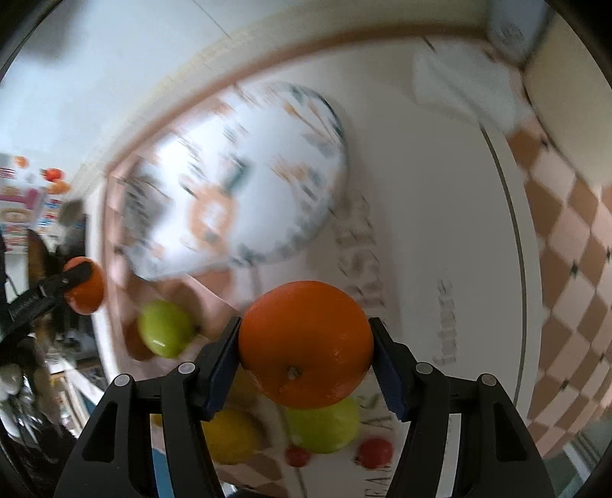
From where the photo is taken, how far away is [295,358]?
8.2cm

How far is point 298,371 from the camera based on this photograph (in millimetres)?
82

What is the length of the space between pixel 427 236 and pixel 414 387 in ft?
0.39

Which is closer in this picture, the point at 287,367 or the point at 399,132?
the point at 287,367

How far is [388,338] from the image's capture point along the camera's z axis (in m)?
0.09

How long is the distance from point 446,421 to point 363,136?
0.627 feet

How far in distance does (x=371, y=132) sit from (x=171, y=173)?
0.706 ft

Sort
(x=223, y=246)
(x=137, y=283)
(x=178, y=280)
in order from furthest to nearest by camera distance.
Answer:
1. (x=137, y=283)
2. (x=178, y=280)
3. (x=223, y=246)

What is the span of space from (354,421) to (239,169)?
0.22m

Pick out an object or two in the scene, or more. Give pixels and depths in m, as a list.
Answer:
- yellow fruit (230, 437): 0.153 m
- white cloth (459, 92): 0.132 m
- green fruit (166, 333): 0.176 m
- plate (237, 207): 0.196 m

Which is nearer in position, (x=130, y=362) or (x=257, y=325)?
(x=257, y=325)

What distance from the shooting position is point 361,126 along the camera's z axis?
17.0 cm

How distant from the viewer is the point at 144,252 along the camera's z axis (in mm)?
230

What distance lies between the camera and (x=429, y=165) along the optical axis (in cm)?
15.3

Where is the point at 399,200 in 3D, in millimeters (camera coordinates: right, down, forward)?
(70, -44, 161)

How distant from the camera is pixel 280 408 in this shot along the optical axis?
188 millimetres

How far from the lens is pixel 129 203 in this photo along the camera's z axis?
23.1 cm

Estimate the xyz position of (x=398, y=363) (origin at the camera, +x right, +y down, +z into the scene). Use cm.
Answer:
(3.4, 3.7, 7.5)
